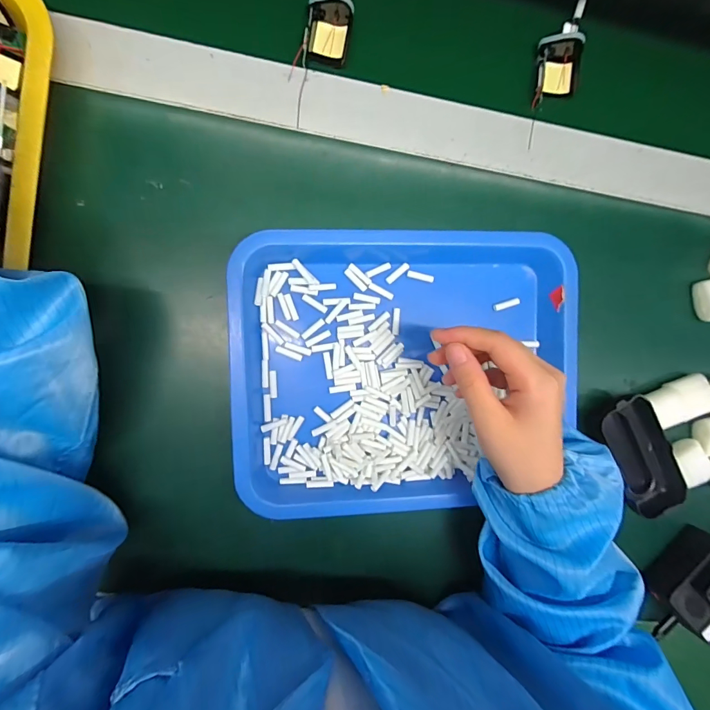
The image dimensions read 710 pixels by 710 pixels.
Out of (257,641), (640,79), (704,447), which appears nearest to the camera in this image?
(257,641)

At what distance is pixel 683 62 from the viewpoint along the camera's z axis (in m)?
0.44

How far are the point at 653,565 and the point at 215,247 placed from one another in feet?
1.67

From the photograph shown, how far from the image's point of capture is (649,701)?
0.831 feet

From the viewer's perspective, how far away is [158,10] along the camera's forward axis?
478 millimetres

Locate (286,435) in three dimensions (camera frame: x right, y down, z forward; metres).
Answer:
(-0.057, 0.067, 0.319)

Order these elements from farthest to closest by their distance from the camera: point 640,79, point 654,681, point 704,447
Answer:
point 640,79, point 704,447, point 654,681

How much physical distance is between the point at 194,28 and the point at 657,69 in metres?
0.57

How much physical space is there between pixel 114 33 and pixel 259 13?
1.074 ft

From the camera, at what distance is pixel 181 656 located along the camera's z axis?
0.673 feet

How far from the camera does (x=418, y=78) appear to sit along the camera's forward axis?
1.232 feet

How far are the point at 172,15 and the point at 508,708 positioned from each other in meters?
0.75

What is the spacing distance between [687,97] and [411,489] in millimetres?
530

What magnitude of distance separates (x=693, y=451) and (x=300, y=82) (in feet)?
1.57

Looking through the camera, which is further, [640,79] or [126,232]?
[640,79]

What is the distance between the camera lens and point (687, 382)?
0.36 metres

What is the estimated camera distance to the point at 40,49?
10.21 inches

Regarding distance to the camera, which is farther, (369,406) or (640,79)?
(640,79)

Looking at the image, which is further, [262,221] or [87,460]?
[262,221]

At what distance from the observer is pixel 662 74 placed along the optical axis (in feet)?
1.52

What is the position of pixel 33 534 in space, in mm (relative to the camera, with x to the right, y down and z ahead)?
(-195, 109, 229)

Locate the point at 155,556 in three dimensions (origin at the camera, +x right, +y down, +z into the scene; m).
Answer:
(-0.168, 0.169, 0.317)

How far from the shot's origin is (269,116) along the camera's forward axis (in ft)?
1.02
